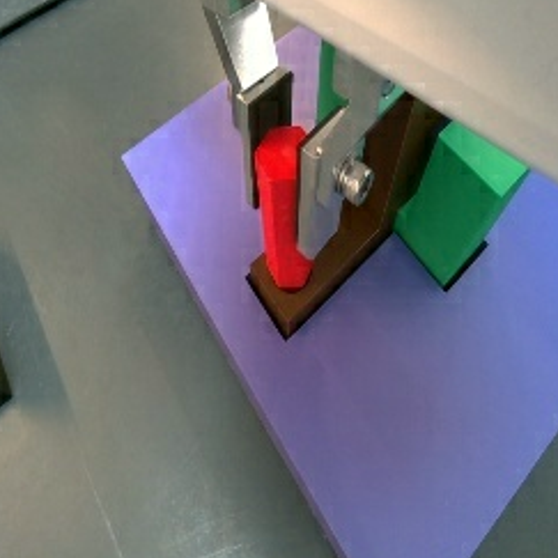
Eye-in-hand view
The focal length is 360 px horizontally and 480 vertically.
Along the viewing direction, how far away is pixel (x=256, y=313) (millimeters)? Answer: 178
Hey, which is nearer the camera, pixel (x=423, y=63) or pixel (x=419, y=150)? Answer: pixel (x=423, y=63)
Pixel (x=150, y=515) is how far from the camera (millimeters)? Answer: 196
How far are pixel (x=150, y=515) and pixel (x=423, y=63) from each other (millimeters)? Answer: 208
Estimate how far from the lens pixel (x=354, y=400) is. [millimeters] Answer: 163
